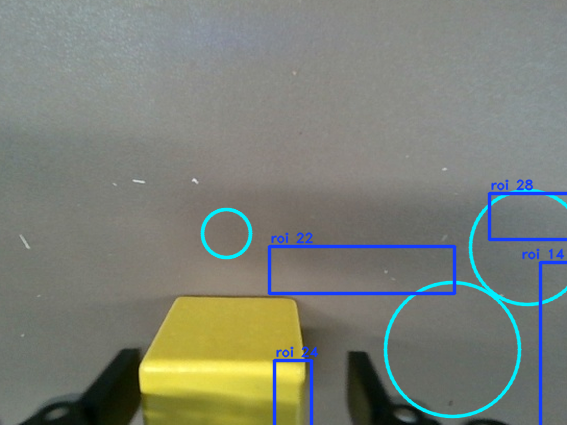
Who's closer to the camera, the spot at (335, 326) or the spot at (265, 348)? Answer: spot at (265, 348)
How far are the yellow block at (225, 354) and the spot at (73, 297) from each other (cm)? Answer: 7.9
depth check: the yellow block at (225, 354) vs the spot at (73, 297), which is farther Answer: spot at (73, 297)
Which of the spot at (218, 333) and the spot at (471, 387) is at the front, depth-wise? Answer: spot at (218, 333)
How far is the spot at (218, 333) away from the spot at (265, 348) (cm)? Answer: 1.9
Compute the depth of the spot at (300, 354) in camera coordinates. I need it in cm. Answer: 12.7
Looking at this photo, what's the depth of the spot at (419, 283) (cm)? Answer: 16.4
